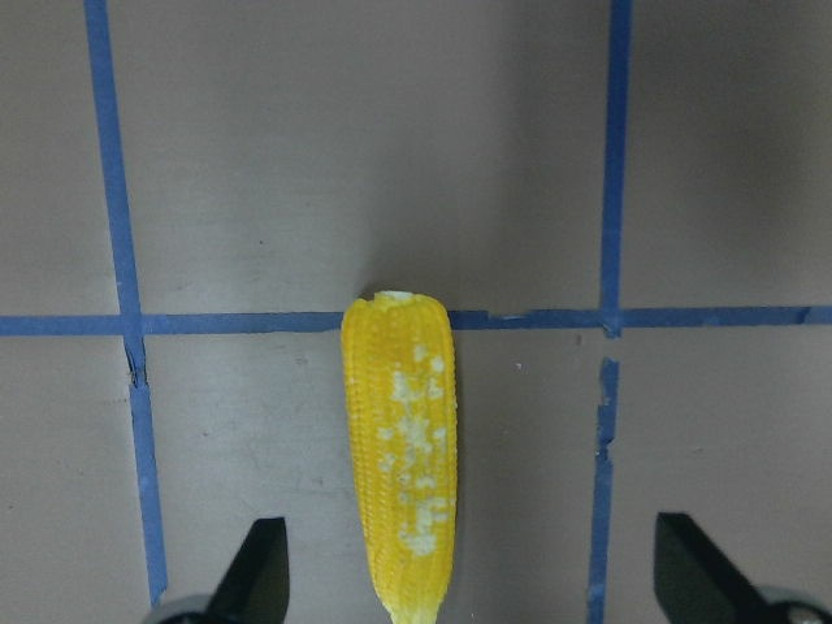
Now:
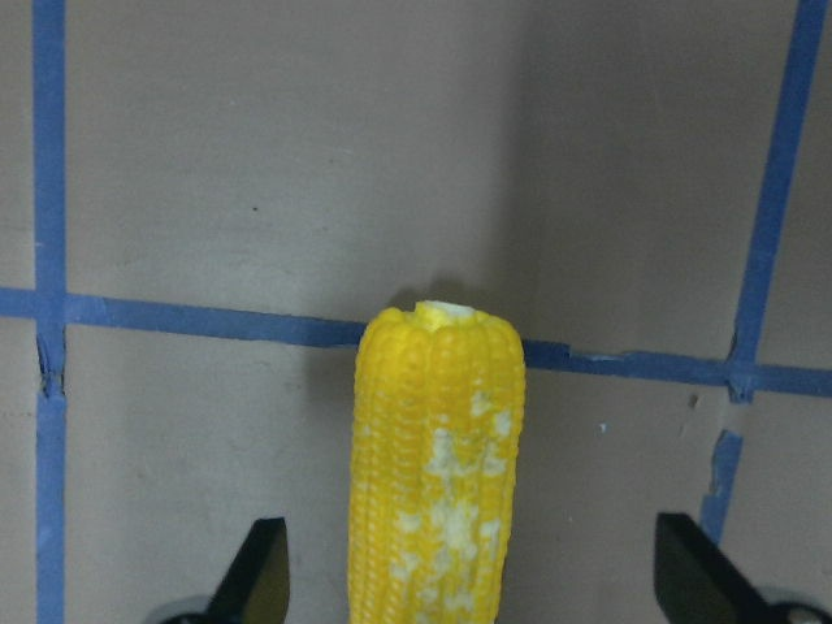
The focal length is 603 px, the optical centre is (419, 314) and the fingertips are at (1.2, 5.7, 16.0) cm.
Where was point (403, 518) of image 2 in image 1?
[382, 431]
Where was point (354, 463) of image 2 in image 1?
[348, 404]
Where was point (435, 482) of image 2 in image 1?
[398, 406]
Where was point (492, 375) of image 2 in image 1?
[425, 334]
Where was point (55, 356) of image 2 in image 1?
[138, 359]
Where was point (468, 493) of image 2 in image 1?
[421, 411]
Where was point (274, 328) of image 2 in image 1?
[284, 322]
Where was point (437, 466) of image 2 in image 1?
[398, 396]
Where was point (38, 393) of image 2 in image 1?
[130, 385]
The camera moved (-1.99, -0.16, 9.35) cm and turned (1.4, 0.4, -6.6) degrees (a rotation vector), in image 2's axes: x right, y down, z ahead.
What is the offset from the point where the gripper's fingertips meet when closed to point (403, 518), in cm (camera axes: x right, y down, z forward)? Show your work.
In image 1: (382, 431)
Lens distortion: small
Corrected for the turn = (382, 431) rotated by (-1.4, -0.4, 6.6) degrees = (363, 441)
Parallax in y = 441 - 518 = -77 px
Pixels from centre = 441 - 314 = 127 px
Depth = (focal length × move down - pixels from centre × move ahead) / parallax = (603 × (-0.16) - 127 × 9.35) / (-77) = (-96.48 - 1187.45) / (-77) = -1283.93 / (-77) = 16.7 cm
Right of the camera = (x - centre x) × depth / focal length = (403 - 419) × 16.7 / 603 = -0.4 cm
Down from the camera = (y - centre y) × depth / focal length = (518 - 314) × 16.7 / 603 = 5.6 cm
From the fingertips = (right, down, depth) - fingertips = (-0.4, 5.6, 16.7) - (1.2, 5.7, 16.0) = (-1.6, -0.1, 0.7) cm
Would the fingertips close on that exact spot? maybe
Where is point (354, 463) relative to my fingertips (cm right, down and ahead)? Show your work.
In image 1: (348, 404)
Lens distortion: small
Corrected for the turn = (348, 404) rotated by (-1.4, -0.4, 6.6) degrees = (333, 410)
Parallax in y = 410 - 463 = -53 px
Pixels from centre = 410 - 314 = 96 px
Depth = (focal length × move down - pixels from centre × move ahead) / parallax = (603 × (-0.16) - 96 × 9.35) / (-53) = (-96.48 - 897.6) / (-53) = -994.08 / (-53) = 18.8 cm
Right of the camera = (x - centre x) × depth / focal length = (354 - 419) × 18.8 / 603 = -2.0 cm
Down from the camera = (y - centre y) × depth / focal length = (463 - 314) × 18.8 / 603 = 4.6 cm
From the fingertips = (right, down, depth) - fingertips = (-2.0, 4.6, 18.8) - (1.2, 5.7, 16.0) = (-3.2, -1.1, 2.8) cm
Would the fingertips close on that exact spot? no
